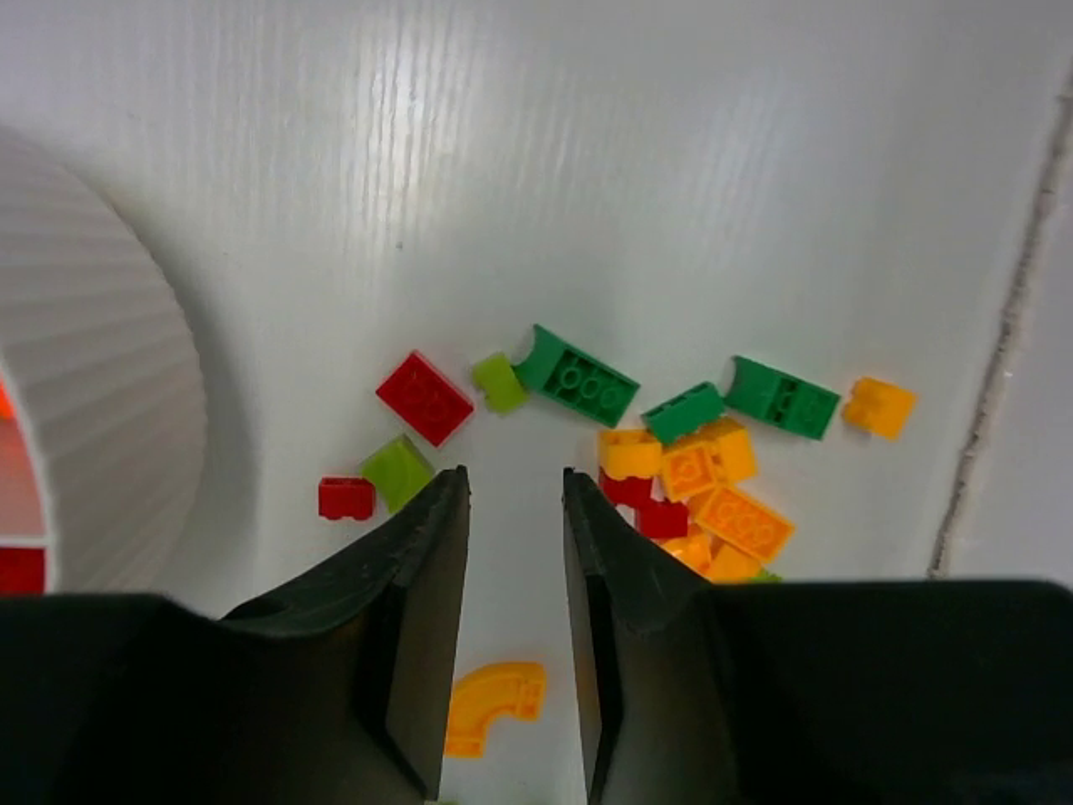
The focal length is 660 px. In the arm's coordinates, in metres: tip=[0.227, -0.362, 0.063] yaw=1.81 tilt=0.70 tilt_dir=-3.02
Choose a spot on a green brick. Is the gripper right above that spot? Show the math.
Green brick: pixel (557, 369)
Where the gripper would land: (503, 433)
Error right in the image ≈ 0.014 m
Error up in the image ≈ 0.021 m
Image right, in the arm's axes = (cos(yaw), sin(yaw)) = (cos(1.81), sin(1.81)) = (-0.237, 0.972)
Image up, in the arm's axes = (-sin(yaw), cos(yaw)) = (-0.972, -0.237)
Move = error right × image right + error up × image up = 0.014 × (-0.237, 0.972) + 0.021 × (-0.972, -0.237) = (-0.024, 0.009) m
New position = tip + move = (0.227, -0.362) + (-0.024, 0.009) = (0.203, -0.353) m
Length of the move = √((-0.024)² + 0.009²) = 0.026 m
Lined up (within 0.02 m)? 0.026 ≥ 0.02, so no
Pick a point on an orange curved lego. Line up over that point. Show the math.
Orange curved lego: pixel (505, 688)
Where the gripper would land: (503, 433)
Error right in the image ≈ -0.002 m
Error up in the image ≈ -0.087 m
Image right, in the arm's axes = (cos(yaw), sin(yaw)) = (cos(1.81), sin(1.81)) = (-0.237, 0.972)
Image up, in the arm's axes = (-sin(yaw), cos(yaw)) = (-0.972, -0.237)
Move = error right × image right + error up × image up = -0.002 × (-0.237, 0.972) + (-0.087) × (-0.972, -0.237) = (0.085, 0.019) m
New position = tip + move = (0.227, -0.362) + (0.085, 0.019) = (0.312, -0.343) m
Length of the move = √(0.085² + 0.019²) = 0.087 m
Lined up already (within 0.02 m)? 0.087 ≥ 0.02, so no
